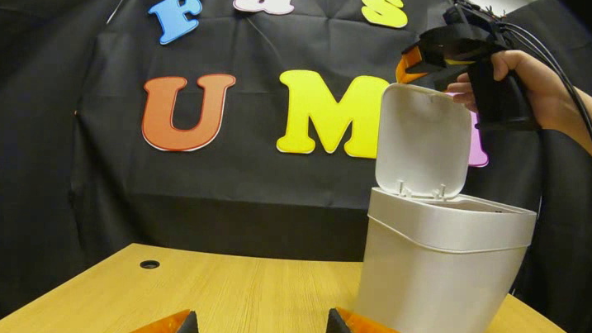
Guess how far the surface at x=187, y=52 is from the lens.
76.2 centimeters

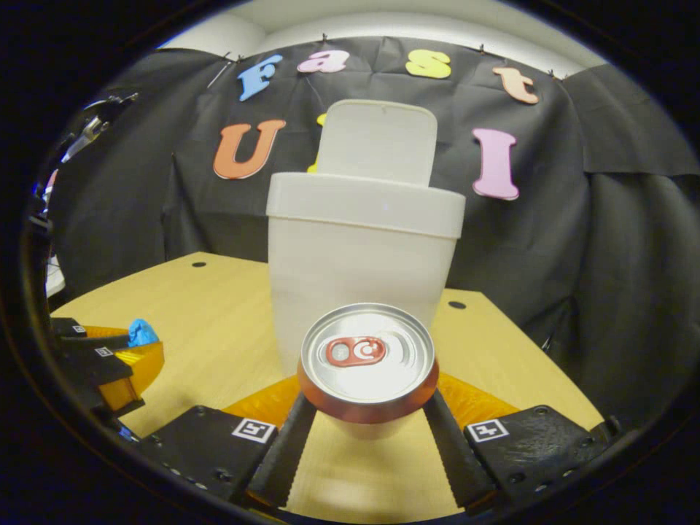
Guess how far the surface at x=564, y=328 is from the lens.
60.5 centimeters

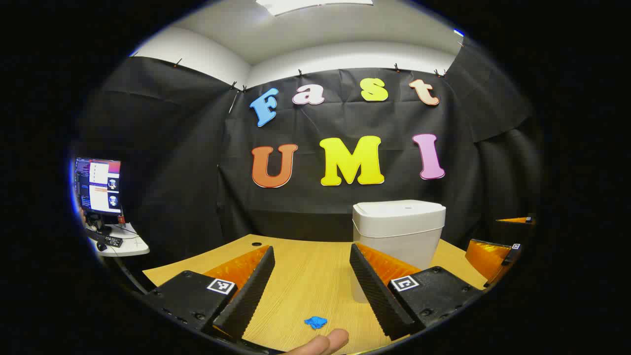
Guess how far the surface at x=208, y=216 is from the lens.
80.7 centimeters

